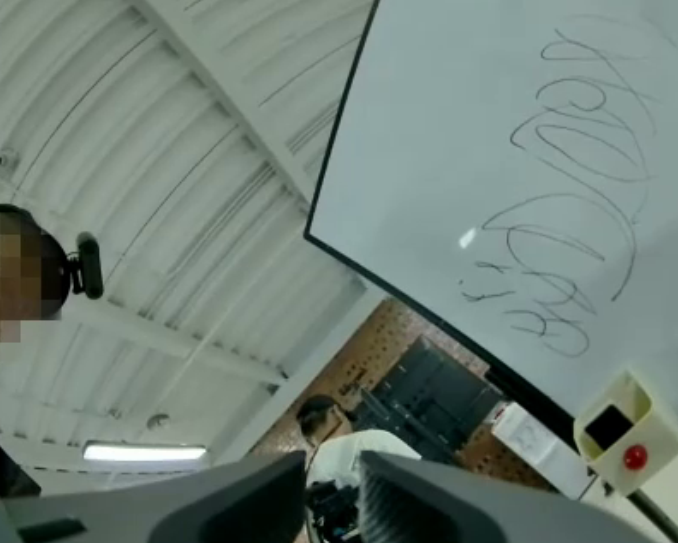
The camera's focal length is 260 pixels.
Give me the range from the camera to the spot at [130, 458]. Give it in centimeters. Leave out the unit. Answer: 139.2
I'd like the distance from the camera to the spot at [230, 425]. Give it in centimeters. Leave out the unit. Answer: 275.9
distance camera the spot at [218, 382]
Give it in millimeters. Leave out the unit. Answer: 2376
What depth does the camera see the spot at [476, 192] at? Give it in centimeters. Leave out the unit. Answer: 40.1
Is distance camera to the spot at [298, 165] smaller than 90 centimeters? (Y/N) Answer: N
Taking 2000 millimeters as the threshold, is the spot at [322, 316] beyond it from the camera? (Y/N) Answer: Y
